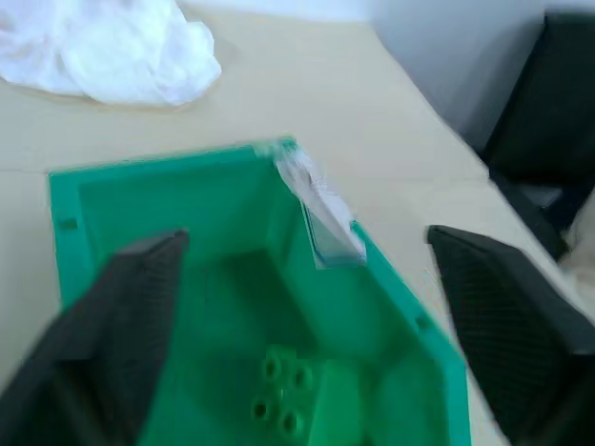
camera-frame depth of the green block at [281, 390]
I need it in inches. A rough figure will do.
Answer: Roughly 7 in.
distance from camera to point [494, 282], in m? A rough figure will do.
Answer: Roughly 0.07 m.
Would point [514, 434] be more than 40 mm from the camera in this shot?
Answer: Yes.
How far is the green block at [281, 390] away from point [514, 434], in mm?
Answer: My estimate is 123 mm.
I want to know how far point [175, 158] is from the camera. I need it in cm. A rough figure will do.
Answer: Looks like 18 cm.
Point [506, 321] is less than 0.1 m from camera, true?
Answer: Yes.
